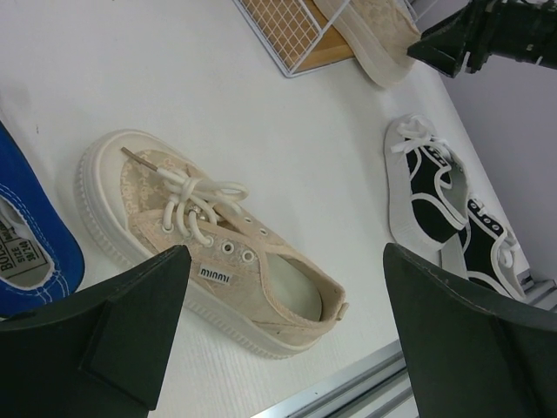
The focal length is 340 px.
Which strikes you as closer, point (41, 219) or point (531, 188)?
point (41, 219)

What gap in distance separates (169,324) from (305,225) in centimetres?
27.4

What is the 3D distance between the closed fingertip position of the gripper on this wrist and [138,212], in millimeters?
146

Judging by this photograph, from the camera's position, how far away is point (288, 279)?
286 mm

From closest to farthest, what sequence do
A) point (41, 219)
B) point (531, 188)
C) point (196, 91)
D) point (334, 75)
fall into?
point (41, 219) → point (196, 91) → point (334, 75) → point (531, 188)

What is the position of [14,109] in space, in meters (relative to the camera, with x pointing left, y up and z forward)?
(0.217, 0.081, 0.271)

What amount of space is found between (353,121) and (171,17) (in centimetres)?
28.0

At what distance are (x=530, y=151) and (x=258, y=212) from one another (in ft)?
2.042

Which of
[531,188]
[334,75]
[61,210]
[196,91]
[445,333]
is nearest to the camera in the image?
[445,333]

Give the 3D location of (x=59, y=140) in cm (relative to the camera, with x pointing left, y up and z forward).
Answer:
(18.7, 5.7, 28.1)

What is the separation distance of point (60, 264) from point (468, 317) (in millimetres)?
208

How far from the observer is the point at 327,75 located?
518mm

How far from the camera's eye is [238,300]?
0.832 feet

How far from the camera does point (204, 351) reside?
0.928 ft

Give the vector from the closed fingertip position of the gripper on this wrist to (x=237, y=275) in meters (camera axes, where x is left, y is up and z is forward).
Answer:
(0.034, -0.028, 0.096)

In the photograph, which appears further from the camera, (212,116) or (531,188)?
(531,188)

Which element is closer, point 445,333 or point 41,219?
point 445,333

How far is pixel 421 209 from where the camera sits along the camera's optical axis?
0.433 meters

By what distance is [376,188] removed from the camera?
48.3 cm

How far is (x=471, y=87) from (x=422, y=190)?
1.508ft

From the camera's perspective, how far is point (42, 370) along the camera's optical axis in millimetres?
61

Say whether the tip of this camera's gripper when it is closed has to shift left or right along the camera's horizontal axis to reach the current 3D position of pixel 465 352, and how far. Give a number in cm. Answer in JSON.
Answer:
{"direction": "right", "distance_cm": 4.2}

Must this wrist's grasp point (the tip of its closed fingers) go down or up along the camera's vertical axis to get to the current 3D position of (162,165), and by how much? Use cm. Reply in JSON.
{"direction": "up", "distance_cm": 5.3}

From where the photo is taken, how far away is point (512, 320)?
2.64 inches

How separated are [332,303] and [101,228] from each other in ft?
0.608

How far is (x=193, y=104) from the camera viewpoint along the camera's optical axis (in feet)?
1.205

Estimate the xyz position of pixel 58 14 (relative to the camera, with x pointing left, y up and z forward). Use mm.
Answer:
(214, 186, 321)
